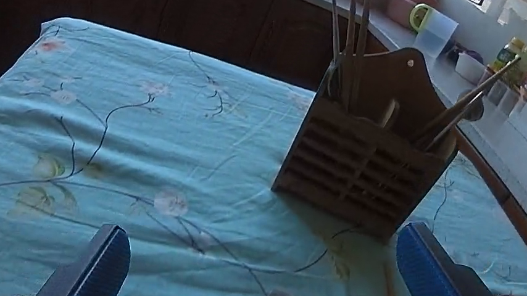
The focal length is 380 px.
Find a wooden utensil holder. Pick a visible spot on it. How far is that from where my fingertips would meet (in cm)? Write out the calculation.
Where the fingertips would meet: pixel (263, 223), depth ≈ 13.1 cm
Wooden utensil holder: pixel (355, 168), depth ≈ 35.9 cm
Ahead = object depth - fingertip depth = 35.9 - 13.1 = 22.8 cm
Right of the fingertips ≈ 8.9 cm
Down from the fingertips ≈ 0.8 cm
Total distance = √(ahead² + right² + down²) = √(22.8² + 8.9² + 0.8²) = 24.5 cm
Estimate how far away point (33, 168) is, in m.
0.279
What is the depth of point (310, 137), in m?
0.358
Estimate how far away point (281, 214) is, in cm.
36.5
